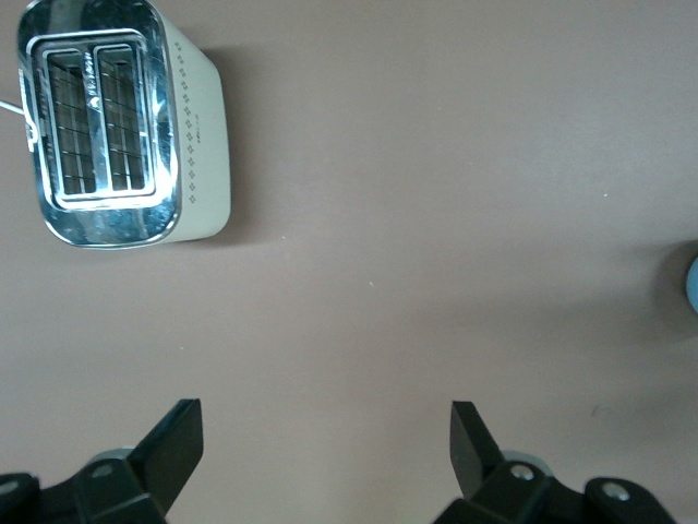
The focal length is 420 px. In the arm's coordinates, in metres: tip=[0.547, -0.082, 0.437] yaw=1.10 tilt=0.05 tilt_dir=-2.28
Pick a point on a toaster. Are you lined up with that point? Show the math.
Toaster: pixel (122, 97)
Where the gripper would land: (361, 286)
Offset right in the picture ≈ -0.245 m
Offset up in the picture ≈ 0.226 m
Picture right, in the arm's axes = (cos(yaw), sin(yaw)) = (cos(1.10), sin(1.10)) = (0.454, 0.891)
Picture up, in the arm's axes = (-sin(yaw), cos(yaw)) = (-0.891, 0.454)
Move = offset right × picture right + offset up × picture up = -0.245 × (0.454, 0.891) + 0.226 × (-0.891, 0.454) = (-0.313, -0.116) m
New position = tip + move = (0.547, -0.082) + (-0.313, -0.116) = (0.234, -0.198) m
Distance to move = √((-0.313)² + (-0.116)²) = 0.334 m
Lined up (within 0.02 m)? 0.334 ≥ 0.02, so no
